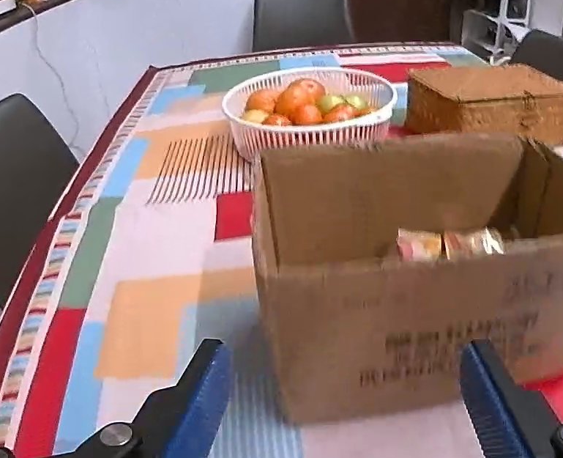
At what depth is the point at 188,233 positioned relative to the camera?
0.514m

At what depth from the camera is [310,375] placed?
0.871 ft

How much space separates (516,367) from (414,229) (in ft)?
0.486

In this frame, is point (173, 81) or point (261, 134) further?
point (173, 81)

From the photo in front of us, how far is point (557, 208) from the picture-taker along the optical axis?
0.305 m

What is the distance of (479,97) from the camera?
0.538 meters

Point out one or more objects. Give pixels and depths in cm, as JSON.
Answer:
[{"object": "open cardboard box", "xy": [424, 314], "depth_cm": 23.6}, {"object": "table", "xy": [146, 321], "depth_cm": 41.0}, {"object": "closed wicker box", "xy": [493, 101], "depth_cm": 54.1}]

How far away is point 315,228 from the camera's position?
37.3 centimetres

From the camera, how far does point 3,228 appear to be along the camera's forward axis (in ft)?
2.401

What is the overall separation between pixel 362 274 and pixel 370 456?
151 millimetres

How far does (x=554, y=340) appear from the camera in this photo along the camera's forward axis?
262 millimetres

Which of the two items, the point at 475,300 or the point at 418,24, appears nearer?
the point at 475,300

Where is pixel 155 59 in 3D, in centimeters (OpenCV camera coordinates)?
(-58.8, -75.7, 189.1)

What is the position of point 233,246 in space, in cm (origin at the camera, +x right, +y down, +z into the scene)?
(-5.3, 1.9, 48.7)

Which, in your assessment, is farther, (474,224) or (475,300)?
(474,224)

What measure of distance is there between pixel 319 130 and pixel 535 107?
0.323 meters

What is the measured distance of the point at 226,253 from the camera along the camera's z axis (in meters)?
0.478

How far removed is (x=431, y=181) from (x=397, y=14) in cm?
230.0
